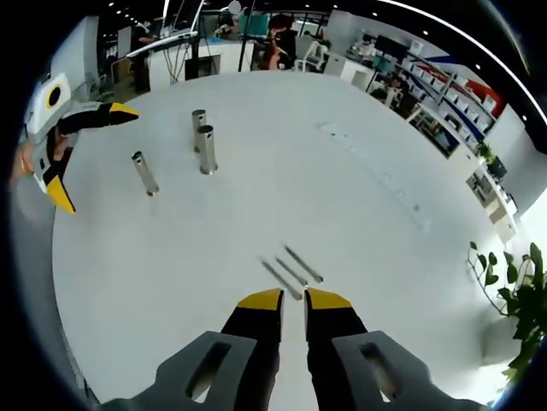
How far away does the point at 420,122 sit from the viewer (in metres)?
2.73

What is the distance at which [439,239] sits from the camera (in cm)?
24.5

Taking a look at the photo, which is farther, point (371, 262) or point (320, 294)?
point (371, 262)

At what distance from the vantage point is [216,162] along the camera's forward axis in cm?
23.4

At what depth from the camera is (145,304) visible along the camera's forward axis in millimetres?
118

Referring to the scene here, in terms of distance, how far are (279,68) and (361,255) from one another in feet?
7.76

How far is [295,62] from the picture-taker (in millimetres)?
1741

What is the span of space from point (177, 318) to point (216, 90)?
496mm

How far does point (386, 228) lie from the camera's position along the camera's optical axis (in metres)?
0.23

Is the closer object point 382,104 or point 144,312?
point 144,312

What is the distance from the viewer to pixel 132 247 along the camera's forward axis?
0.470 ft

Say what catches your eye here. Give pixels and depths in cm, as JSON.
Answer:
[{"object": "cotter pins", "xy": [291, 271], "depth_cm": 17.2}, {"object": "upright pins", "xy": [207, 149], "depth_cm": 18.9}]

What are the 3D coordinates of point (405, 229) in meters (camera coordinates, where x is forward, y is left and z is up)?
(0.236, -0.188, -0.032)

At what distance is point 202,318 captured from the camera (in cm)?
12.8

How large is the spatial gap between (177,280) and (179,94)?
46.2 centimetres

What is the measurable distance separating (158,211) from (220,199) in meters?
0.08

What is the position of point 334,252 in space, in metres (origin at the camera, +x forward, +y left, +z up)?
(0.194, -0.056, -0.048)

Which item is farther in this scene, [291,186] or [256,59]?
[256,59]
